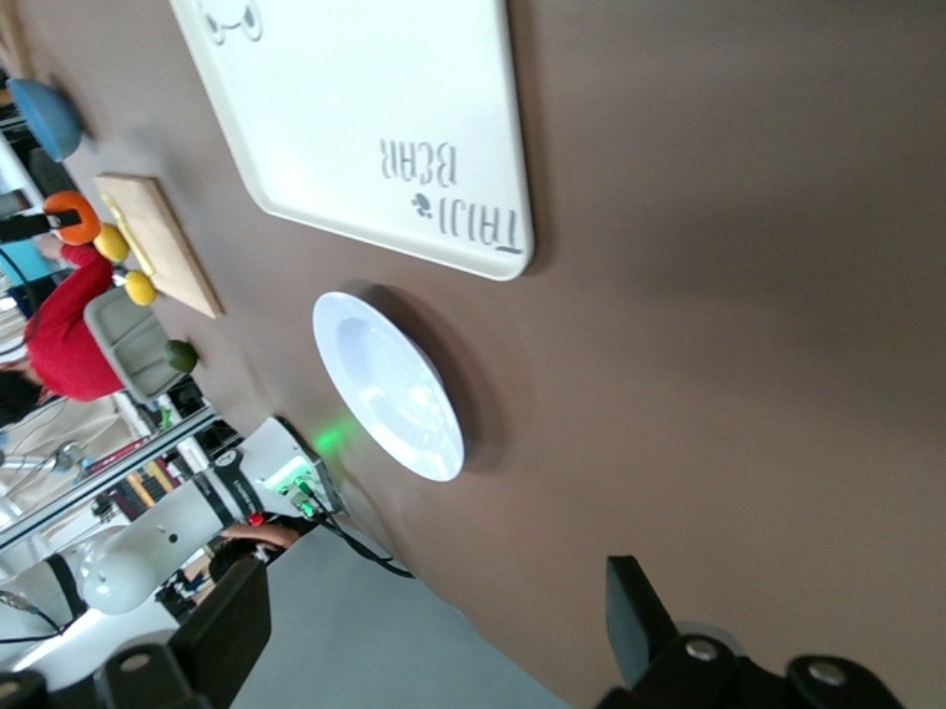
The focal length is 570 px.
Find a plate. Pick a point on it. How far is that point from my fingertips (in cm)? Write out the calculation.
Where the fingertips would meet: pixel (438, 565), depth ≈ 16.4 cm
Plate: pixel (382, 375), depth ≈ 61.4 cm
Ahead = object depth - fingertip depth = 61.4 - 16.4 = 45.0 cm
Right of the fingertips ≈ -9.0 cm
Down from the fingertips ≈ -3.9 cm
Distance = √(ahead² + right² + down²) = √(45.0² + (-9.0)² + (-3.9)²) = 46.1 cm
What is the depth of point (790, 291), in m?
0.260
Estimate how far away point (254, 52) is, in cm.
46.6
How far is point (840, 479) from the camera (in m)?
0.292
